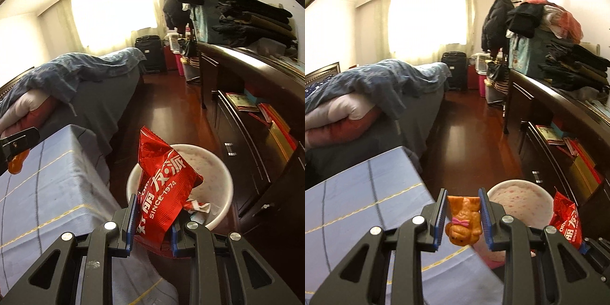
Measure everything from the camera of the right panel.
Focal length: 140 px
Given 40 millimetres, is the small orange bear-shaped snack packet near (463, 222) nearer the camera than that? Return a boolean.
false

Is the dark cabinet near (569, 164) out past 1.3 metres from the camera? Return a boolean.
false

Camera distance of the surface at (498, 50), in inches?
approx. 47.4 inches

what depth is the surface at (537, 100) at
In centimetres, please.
approx. 70.8 centimetres

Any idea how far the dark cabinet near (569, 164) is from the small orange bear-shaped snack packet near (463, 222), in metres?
approx. 0.657 metres

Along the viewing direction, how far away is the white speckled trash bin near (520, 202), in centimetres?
approx. 43.0 centimetres

